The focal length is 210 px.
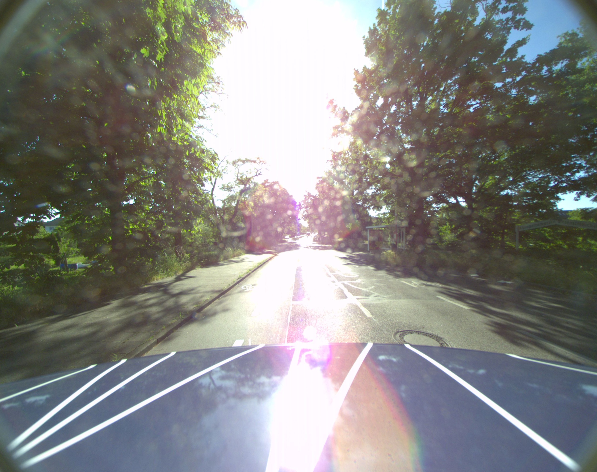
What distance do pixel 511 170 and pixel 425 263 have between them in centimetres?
1059

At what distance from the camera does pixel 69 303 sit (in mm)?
4653

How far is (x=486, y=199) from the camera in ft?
62.1

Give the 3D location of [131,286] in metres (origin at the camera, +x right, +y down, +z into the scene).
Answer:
(-5.12, 1.46, 6.38)

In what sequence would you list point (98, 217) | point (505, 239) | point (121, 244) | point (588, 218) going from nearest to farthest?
point (98, 217)
point (121, 244)
point (588, 218)
point (505, 239)

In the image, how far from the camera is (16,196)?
5.23 meters

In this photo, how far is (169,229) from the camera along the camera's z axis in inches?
402

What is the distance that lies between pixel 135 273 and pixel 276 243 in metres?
35.9

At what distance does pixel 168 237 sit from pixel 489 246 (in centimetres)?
2502

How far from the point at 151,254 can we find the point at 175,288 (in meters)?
2.56

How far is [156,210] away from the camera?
1031 centimetres

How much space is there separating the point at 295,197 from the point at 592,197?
44180 millimetres

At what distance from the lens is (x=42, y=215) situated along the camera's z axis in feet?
18.3

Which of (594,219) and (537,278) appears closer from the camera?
(537,278)

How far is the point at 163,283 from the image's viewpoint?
296 inches

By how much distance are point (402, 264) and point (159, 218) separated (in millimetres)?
12754

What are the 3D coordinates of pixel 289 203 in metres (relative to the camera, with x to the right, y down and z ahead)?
(-2.01, -6.84, 41.57)

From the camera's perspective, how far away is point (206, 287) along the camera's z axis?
694cm

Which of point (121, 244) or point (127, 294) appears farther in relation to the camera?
point (121, 244)

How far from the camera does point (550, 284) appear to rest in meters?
6.16

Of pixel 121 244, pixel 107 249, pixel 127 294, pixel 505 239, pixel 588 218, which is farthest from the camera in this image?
pixel 505 239

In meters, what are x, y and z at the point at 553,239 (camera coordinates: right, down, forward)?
(22.35, 0.08, 18.44)

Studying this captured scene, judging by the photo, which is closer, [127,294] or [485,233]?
[127,294]
